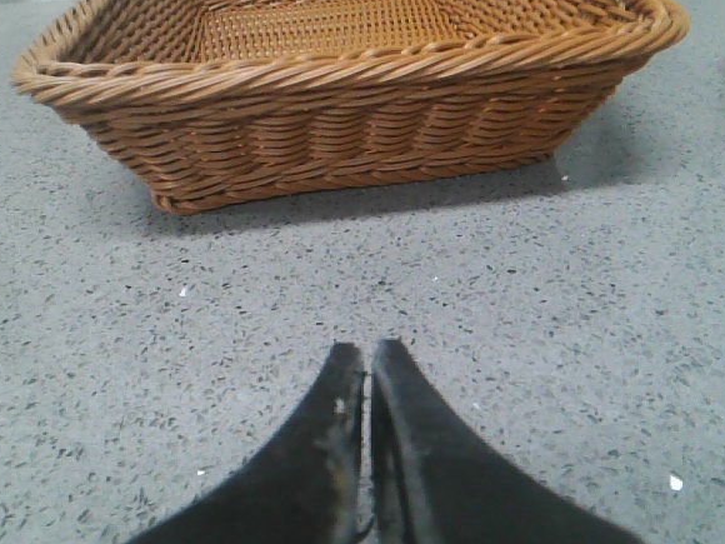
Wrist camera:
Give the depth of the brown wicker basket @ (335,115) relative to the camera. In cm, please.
21.4 cm.

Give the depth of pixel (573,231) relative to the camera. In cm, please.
23.3 cm.

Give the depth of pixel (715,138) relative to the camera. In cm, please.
28.5 cm.

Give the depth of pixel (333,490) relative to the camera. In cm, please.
6.6 cm.

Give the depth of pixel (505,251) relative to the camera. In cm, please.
22.5 cm.

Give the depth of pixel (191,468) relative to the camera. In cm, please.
16.1 cm.

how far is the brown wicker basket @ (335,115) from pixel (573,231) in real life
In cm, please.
9.9 cm.

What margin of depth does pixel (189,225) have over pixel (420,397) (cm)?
15.9 cm.

